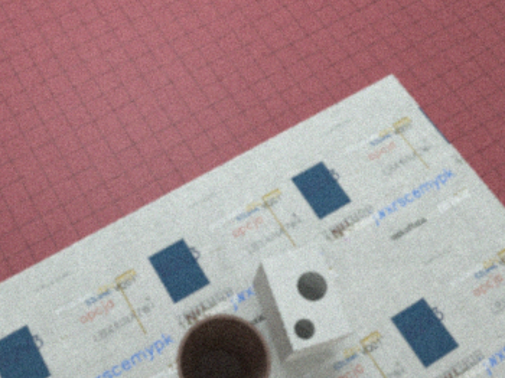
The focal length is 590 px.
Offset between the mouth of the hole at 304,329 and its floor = 0.030 m
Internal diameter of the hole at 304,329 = 0.017 m
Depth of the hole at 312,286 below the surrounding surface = 0.042 m
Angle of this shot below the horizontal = 66 degrees
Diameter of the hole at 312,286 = 0.026 m
